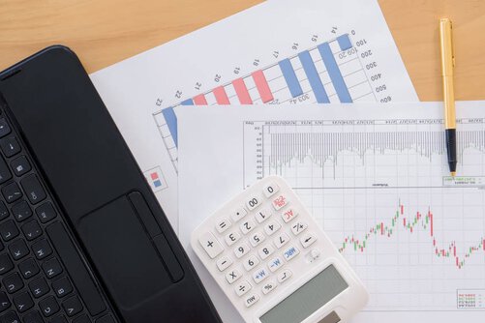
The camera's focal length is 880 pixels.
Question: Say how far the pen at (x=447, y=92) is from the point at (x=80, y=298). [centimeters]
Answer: ~37.0 cm

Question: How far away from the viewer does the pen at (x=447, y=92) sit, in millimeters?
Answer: ~792 mm

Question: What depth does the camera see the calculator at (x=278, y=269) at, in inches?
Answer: ~30.5 in

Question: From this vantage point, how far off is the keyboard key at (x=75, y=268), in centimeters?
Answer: ~74.4 cm

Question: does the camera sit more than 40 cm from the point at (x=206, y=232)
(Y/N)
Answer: Y

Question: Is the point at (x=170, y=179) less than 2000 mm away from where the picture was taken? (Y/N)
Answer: Y

